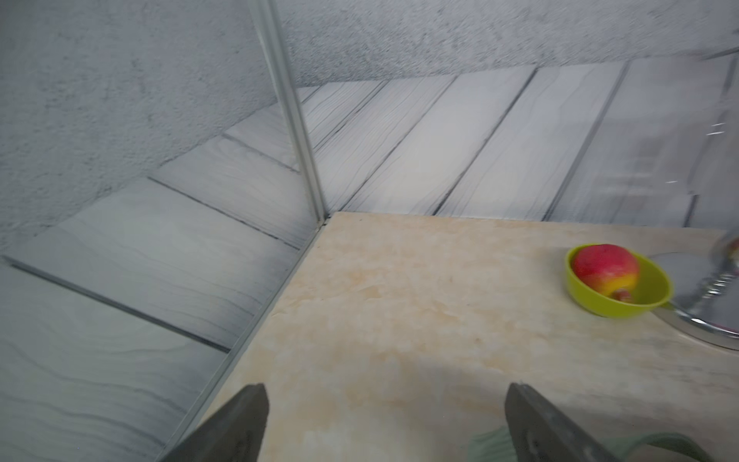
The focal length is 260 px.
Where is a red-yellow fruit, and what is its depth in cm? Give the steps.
Location: (604, 265)
Opposite edges: (597, 292), (613, 244)
Span in the image = √((613 − 597)² + (292 − 244)²) = 51 px
Physical span ≈ 6.3 cm
Distance = focal length × physical span / span in the image = 260 × 6.3 / 51 = 32.1 cm
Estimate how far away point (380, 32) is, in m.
0.432
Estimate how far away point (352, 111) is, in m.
0.462
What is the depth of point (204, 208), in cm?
35.4
